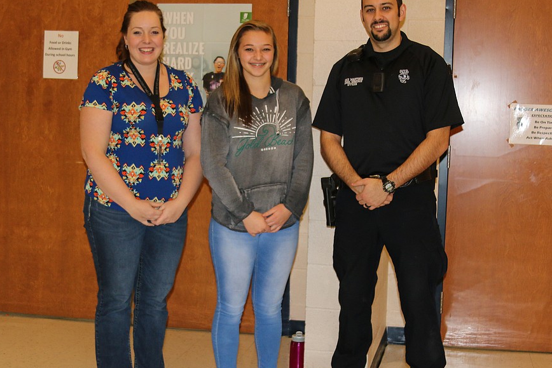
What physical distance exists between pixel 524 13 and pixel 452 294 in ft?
5.28

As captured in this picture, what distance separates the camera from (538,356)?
390 centimetres

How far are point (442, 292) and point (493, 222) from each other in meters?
0.49

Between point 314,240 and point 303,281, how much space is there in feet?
3.30

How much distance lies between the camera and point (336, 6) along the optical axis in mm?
3186

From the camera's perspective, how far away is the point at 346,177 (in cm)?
283

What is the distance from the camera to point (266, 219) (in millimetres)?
2795

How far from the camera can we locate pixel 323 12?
3.20 meters

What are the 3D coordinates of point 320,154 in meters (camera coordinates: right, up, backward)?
(0.20, 0.13, -3.22)

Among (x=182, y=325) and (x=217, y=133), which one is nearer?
(x=217, y=133)

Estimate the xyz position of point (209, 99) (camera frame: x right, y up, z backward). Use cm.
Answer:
(-26, 34, -286)

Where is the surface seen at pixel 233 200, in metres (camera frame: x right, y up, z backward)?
(-0.16, -0.06, -2.76)

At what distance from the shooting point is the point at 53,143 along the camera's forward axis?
14.4ft

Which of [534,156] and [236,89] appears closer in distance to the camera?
[236,89]

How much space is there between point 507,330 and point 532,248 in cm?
49

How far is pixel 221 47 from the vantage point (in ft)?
13.7

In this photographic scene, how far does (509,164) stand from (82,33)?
8.57ft

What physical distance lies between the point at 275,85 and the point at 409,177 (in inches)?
26.0

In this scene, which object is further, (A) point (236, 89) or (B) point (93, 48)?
(B) point (93, 48)

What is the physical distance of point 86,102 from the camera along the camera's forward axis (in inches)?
109

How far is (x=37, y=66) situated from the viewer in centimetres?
440
